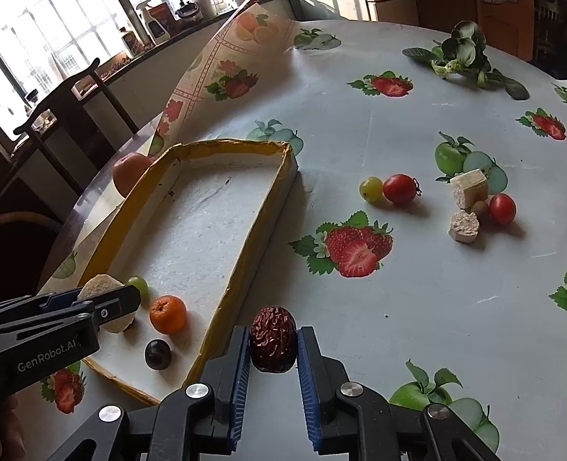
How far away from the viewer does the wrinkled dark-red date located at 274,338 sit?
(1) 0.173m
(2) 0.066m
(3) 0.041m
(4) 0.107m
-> (4)
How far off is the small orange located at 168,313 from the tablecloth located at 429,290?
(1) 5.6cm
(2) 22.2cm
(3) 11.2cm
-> (2)
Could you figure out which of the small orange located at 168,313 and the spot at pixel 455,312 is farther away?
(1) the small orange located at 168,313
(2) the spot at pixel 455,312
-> (1)
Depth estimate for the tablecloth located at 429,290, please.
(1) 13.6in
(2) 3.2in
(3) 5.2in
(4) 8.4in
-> (4)
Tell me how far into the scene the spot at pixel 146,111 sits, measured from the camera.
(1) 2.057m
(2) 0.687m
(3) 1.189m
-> (3)
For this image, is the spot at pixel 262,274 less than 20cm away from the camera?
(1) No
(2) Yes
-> (1)
